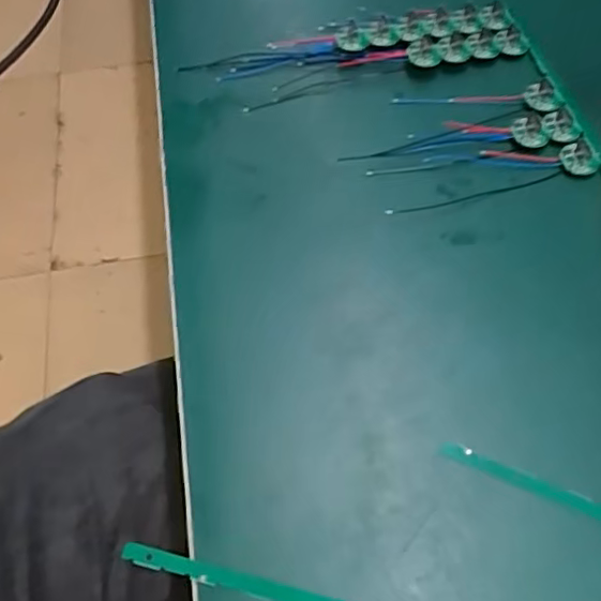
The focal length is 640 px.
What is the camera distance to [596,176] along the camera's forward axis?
258 millimetres

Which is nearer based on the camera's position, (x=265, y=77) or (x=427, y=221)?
(x=427, y=221)

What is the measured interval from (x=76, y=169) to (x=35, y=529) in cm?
118.3

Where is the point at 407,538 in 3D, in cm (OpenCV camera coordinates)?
(3.3, 7.3, 19.5)

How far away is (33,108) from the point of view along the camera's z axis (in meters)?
1.437

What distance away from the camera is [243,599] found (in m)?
0.188

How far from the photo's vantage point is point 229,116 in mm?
286

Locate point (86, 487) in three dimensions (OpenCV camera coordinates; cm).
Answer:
(-11.9, 10.4, 35.8)

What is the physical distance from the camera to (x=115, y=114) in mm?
1424

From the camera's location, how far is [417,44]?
29.1 cm

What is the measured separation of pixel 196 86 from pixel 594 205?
178 mm

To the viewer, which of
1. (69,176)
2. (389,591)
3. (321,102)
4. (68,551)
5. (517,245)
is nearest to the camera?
(389,591)

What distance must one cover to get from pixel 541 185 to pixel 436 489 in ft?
0.431

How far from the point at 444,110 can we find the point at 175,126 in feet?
0.385

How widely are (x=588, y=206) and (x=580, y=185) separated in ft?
0.034

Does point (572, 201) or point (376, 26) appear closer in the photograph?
point (572, 201)

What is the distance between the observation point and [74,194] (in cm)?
139.6

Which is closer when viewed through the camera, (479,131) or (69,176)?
(479,131)

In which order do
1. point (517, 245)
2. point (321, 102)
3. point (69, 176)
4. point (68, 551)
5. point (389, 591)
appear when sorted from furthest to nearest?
point (69, 176)
point (68, 551)
point (321, 102)
point (517, 245)
point (389, 591)

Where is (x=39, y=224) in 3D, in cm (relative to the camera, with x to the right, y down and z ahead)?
(-55.8, -16.2, 138.6)

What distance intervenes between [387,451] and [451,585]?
4.4 centimetres

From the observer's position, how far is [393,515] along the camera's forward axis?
0.199 meters

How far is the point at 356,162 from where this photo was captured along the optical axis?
0.259 meters
